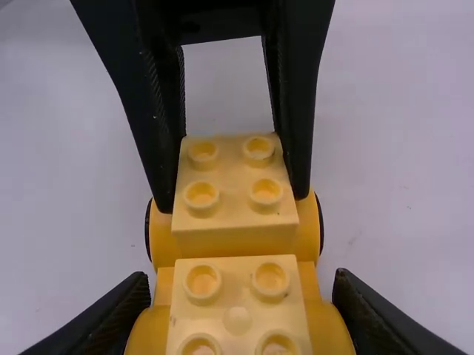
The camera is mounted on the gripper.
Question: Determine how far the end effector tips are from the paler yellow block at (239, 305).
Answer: 2.8 centimetres

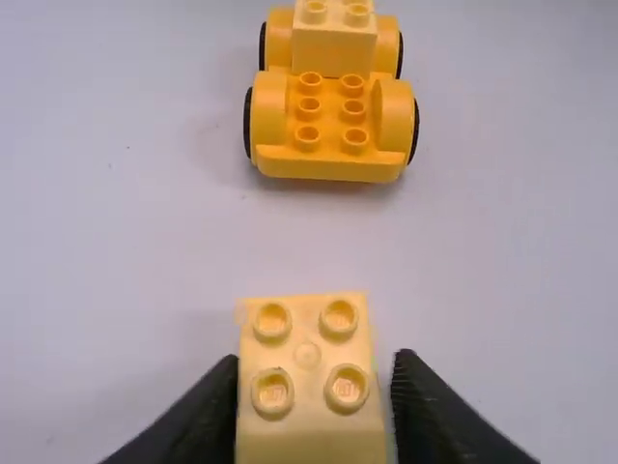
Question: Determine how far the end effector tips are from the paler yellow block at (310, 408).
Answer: 1.4 centimetres

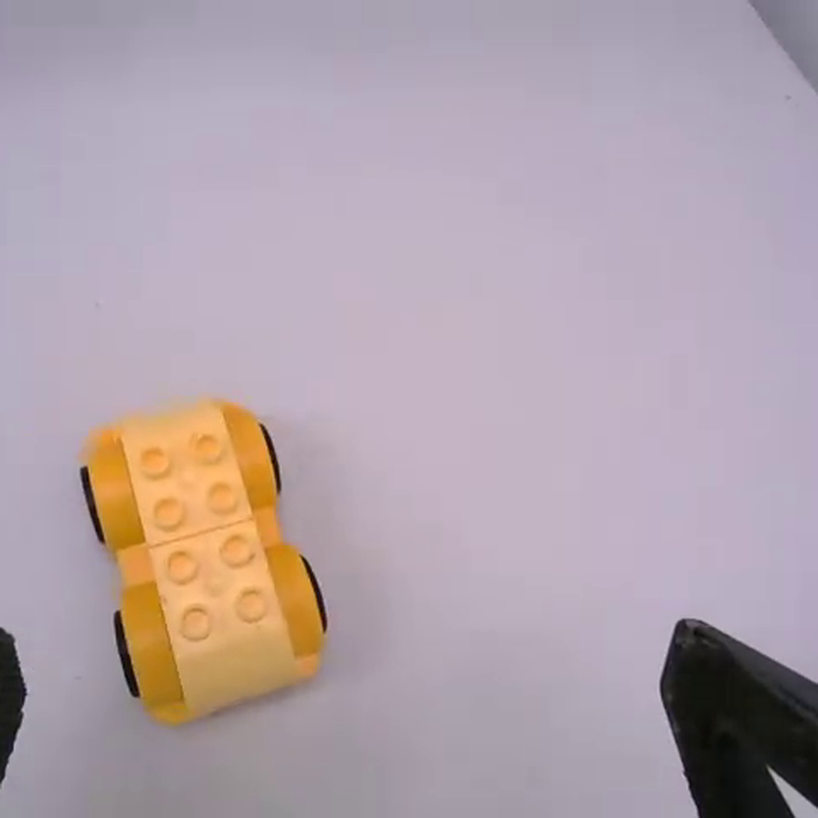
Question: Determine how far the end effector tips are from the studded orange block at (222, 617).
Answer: 9.8 centimetres

